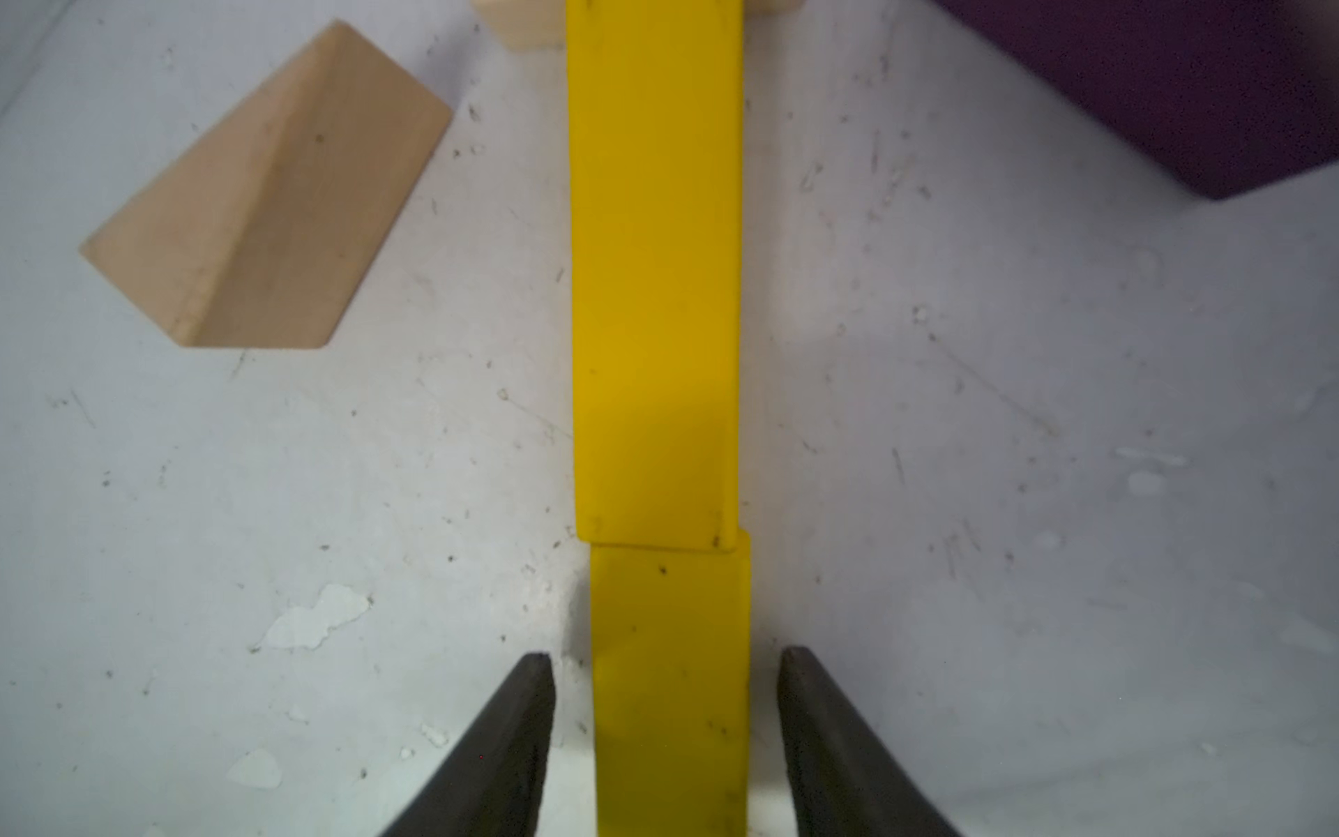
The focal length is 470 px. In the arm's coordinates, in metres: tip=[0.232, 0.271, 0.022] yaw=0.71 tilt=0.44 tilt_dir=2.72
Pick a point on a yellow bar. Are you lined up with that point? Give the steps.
Yellow bar: pixel (667, 600)
Going straight down, the gripper lands at: (665, 679)
Gap right in the image ≈ 0.001 m
Gap up in the image ≈ 0.018 m
Image right, in the arm's axes = (cos(yaw), sin(yaw)) = (cos(0.71), sin(0.71)) = (0.758, 0.652)
Image up, in the arm's axes = (-sin(yaw), cos(yaw)) = (-0.652, 0.758)
Move = gap right × image right + gap up × image up = 0.001 × (0.758, 0.652) + 0.018 × (-0.652, 0.758) = (-0.011, 0.014) m
Goal = tip + move = (0.232, 0.271) + (-0.011, 0.014) = (0.221, 0.285) m
Length of the move = √((-0.011)² + 0.014²) = 0.018 m
Lined up (within 0.02 m)? 0.018 < 0.02, so yes
